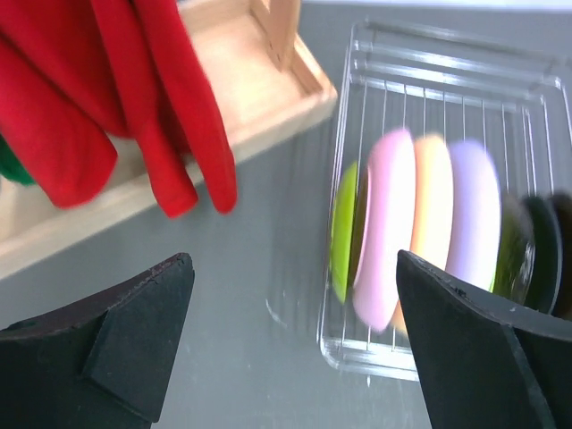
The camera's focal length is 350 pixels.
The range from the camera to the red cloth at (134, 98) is 8.4 inches.
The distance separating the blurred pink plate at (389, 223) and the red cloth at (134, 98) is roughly 7.7 inches.
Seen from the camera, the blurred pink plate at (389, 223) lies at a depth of 10.5 inches.
